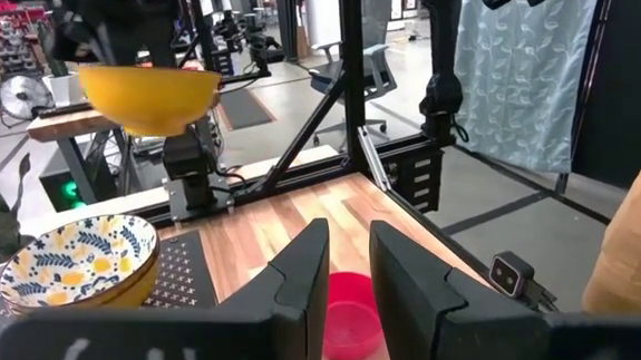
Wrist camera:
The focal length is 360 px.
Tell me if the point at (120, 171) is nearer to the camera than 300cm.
Yes.
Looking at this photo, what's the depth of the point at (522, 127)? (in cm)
The camera is 221.8cm from the point at (522, 127).
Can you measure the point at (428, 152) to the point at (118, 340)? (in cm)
Around 95.1cm.
